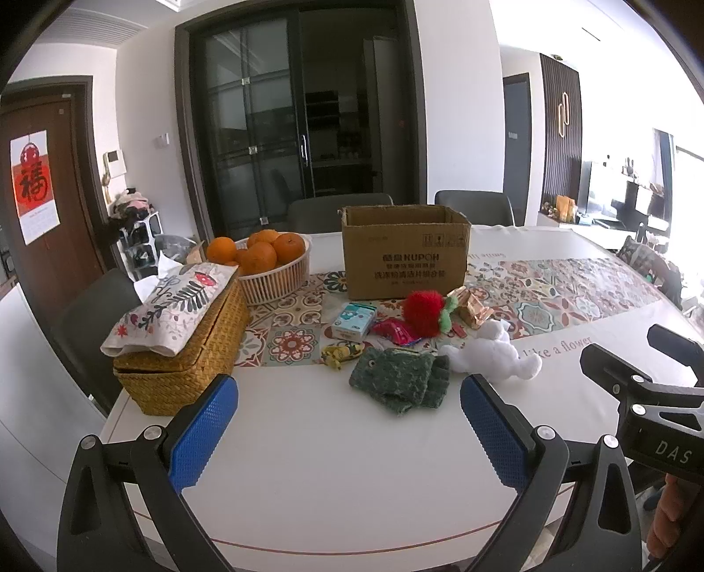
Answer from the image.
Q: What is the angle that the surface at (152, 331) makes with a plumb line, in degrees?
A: approx. 54 degrees
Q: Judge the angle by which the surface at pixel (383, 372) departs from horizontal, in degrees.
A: approx. 25 degrees
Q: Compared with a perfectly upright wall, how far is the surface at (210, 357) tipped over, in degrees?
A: approx. 3 degrees
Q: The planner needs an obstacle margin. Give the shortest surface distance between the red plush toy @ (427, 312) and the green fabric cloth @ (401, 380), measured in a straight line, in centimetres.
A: approx. 6.1 cm
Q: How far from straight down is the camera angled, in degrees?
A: approx. 60 degrees
